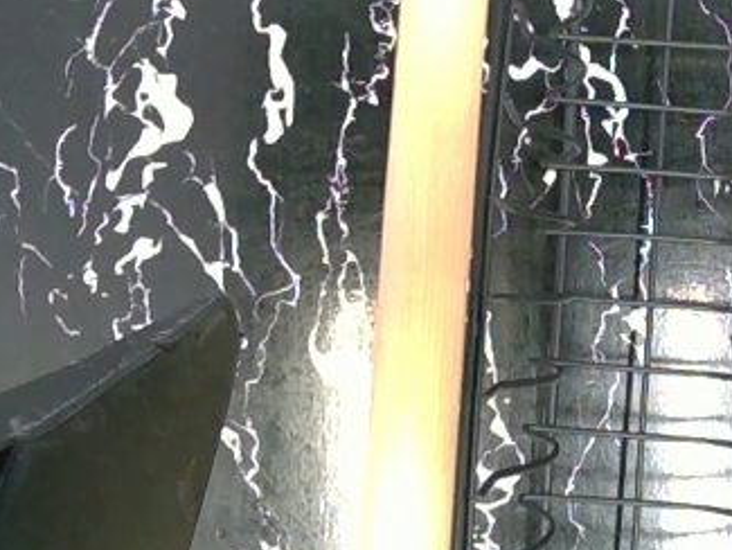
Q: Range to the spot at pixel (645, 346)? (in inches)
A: 14.1
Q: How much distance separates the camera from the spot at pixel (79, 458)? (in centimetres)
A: 10.0
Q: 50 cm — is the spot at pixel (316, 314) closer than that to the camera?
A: yes
